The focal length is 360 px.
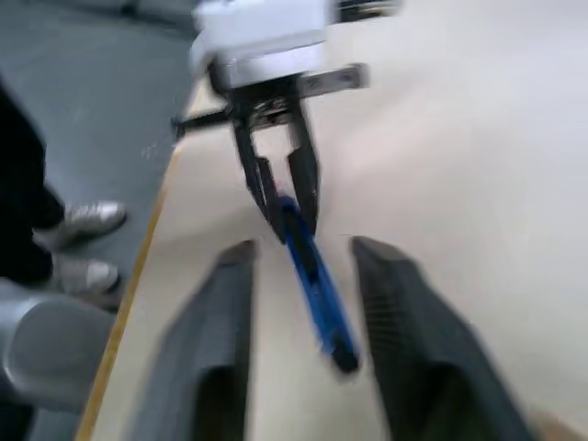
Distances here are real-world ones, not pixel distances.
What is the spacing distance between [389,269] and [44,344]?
1.082 ft

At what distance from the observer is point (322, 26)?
0.436 ft

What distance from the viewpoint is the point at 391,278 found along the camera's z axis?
75mm

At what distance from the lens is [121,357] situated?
0.190 metres

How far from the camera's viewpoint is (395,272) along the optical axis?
3.01 inches

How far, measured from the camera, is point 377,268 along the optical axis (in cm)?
8.1

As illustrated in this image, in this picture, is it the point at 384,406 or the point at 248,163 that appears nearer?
the point at 384,406

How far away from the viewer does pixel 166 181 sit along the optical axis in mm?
262

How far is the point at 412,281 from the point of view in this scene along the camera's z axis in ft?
0.243

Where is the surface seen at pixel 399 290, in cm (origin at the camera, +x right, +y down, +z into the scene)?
(2.2, 1.4, 7.2)

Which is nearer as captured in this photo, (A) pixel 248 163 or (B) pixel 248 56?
(B) pixel 248 56

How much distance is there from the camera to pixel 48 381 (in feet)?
0.996

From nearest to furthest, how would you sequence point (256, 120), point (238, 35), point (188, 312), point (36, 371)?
point (188, 312), point (238, 35), point (256, 120), point (36, 371)

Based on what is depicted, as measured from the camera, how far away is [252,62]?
5.30 inches

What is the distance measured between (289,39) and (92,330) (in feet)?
1.119

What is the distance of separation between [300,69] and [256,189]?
3.14 inches

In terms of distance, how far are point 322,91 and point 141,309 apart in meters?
0.156

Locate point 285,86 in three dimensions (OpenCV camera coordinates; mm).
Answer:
(-2, -65, 177)

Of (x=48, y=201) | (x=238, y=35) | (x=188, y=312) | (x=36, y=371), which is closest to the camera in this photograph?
(x=188, y=312)

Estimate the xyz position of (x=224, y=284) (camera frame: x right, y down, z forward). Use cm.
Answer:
(-1.3, 1.3, 7.3)

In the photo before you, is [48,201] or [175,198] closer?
[175,198]

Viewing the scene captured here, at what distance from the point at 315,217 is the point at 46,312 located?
254 millimetres

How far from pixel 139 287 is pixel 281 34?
6.29 inches
